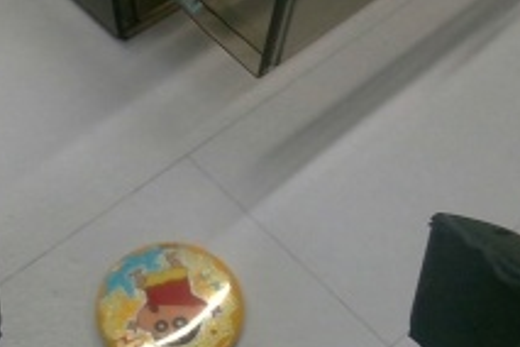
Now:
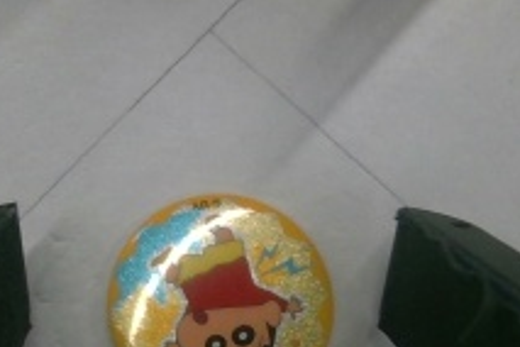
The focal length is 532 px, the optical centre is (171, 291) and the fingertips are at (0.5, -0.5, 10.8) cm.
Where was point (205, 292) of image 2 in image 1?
[159, 294]
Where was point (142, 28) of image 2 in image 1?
[145, 151]
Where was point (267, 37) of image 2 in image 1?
[221, 162]
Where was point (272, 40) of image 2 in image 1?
[224, 163]
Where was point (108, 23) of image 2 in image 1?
[125, 147]
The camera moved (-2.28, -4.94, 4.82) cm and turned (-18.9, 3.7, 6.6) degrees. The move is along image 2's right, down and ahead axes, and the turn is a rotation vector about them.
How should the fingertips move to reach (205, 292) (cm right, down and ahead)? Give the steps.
In image 1: (159, 294)
Lens distortion: small
With the camera's turn undone = (159, 294) rotated by (18.9, -3.7, -6.6) degrees = (113, 116)
Shift in y = 116 - 292 = -176 px
Pixels from centre = 116 - 291 = -175 px
Depth = (focal length * move down - pixels from centre * move ahead) / shift = (532 * (-4.94) - (-175) * 4.82) / (-176) = (-2628.08 - (-843.5)) / (-176) = -1784.58 / (-176) = 10.1 cm
Right of the camera = (x - centre x) * depth / focal length = (205 - 171) * 10.1 / 532 = 0.6 cm
Down from the camera = (y - centre y) * depth / focal length = (292 - 291) * 10.1 / 532 = 0.0 cm
Offset = (right, down, depth) - fingertips = (0.6, 0.0, 10.1) - (0.5, -0.5, 10.8) = (0.1, 0.5, -0.7) cm
Is that point where the fingertips would close? yes
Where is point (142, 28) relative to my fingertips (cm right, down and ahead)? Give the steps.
In image 1: (145, 151)
Lens distortion: small
With the camera's turn undone = (145, 151) rotated by (18.9, -3.7, -6.6) degrees = (73, -57)
Shift in y = -57 - 28 = -85 px
Pixels from centre = -57 - 291 = -348 px
Depth = (focal length * move down - pixels from centre * move ahead) / shift = (532 * (-4.94) - (-348) * 4.82) / (-85) = (-2628.08 - (-1677.36)) / (-85) = -950.72 / (-85) = 11.2 cm
Right of the camera = (x - centre x) * depth / focal length = (142 - 171) * 11.2 / 532 = -0.6 cm
Down from the camera = (y - centre y) * depth / focal length = (28 - 291) * 11.2 / 532 = -5.5 cm
Offset = (right, down, depth) - fingertips = (-0.6, -5.5, 11.2) - (0.5, -0.5, 10.8) = (-1.1, -5.0, 0.4) cm
Is that point where the fingertips would close? no
